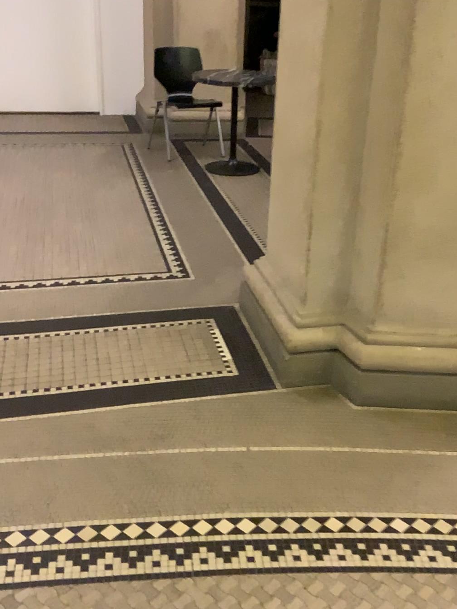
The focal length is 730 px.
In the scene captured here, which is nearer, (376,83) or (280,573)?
(280,573)

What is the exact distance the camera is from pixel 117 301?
3.34 m

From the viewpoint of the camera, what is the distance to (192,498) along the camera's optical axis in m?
2.17

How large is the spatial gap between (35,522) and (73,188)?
3.22 meters

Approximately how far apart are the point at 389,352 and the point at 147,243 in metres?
1.82

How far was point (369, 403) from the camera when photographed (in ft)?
8.76

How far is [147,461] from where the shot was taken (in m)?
2.33

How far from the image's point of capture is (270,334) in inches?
116

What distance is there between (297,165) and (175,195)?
7.75 ft

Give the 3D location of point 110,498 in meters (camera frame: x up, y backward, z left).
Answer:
(-0.56, -2.16, 0.34)

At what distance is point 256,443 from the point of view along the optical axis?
95.7 inches

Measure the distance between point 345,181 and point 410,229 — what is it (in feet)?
0.97

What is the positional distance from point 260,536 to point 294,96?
1.45 metres

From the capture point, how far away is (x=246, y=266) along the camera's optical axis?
3.42 m

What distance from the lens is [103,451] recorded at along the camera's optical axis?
236 centimetres

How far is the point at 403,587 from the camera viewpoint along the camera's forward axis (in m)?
1.91

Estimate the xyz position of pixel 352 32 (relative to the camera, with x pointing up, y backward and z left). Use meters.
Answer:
(0.91, -2.36, -0.42)

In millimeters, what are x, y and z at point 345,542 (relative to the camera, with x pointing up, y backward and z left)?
(-650, -2036, -321)

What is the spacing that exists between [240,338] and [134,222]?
1533mm
